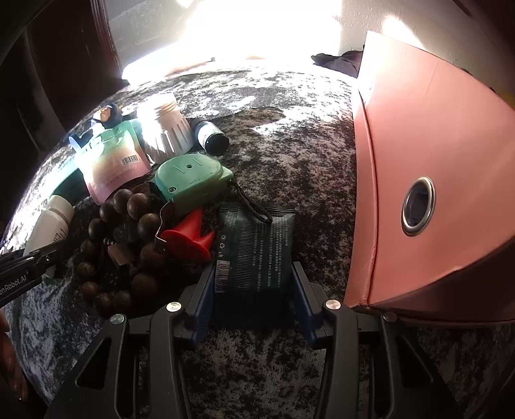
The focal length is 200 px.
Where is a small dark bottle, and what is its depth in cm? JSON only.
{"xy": [212, 135], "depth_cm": 16.8}
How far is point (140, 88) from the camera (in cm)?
34.0
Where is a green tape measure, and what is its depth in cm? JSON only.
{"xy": [190, 180], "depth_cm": 13.3}
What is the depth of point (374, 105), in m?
0.142
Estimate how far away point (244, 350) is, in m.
0.095
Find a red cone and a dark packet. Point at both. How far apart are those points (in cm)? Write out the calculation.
Red cone: at (190, 235), depth ~ 11.8 cm
Dark packet: at (257, 251), depth ~ 12.2 cm
Offset in the image plane ~ 4.3 cm
Depth offset = 12.2 - 11.8 = 0.4 cm
Distance = sqrt(offset in the image plane**2 + depth offset**2) = sqrt(4.3**2 + 0.4**2) = 4.3 cm
